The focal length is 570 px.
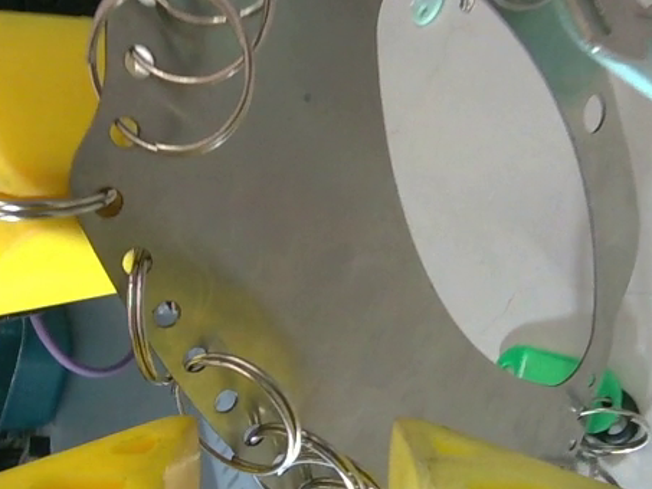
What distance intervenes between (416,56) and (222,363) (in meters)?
0.245

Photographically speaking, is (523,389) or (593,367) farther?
(593,367)

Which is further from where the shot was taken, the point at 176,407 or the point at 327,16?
the point at 176,407

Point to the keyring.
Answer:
[245, 65]

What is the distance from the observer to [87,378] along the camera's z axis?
25.26 inches

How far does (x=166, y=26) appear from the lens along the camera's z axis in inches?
2.97

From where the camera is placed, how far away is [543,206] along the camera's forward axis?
0.216m

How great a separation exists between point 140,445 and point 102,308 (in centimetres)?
63.2

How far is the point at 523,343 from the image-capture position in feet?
0.690

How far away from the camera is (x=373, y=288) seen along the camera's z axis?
10.5cm

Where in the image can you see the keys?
(628, 12)

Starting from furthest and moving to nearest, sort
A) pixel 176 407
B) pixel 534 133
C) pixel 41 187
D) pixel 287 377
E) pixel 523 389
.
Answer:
1. pixel 176 407
2. pixel 534 133
3. pixel 523 389
4. pixel 287 377
5. pixel 41 187

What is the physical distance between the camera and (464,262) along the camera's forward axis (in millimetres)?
240

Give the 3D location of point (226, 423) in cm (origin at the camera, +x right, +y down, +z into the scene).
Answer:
(-1.6, 2.8, 8.8)

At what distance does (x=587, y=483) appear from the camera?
0.235 ft

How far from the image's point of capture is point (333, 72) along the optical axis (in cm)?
9.2

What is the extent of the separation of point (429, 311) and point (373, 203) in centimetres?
2.8

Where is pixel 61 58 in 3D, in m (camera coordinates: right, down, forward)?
(-0.038, -0.027, 0.079)

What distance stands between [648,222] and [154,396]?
0.402m
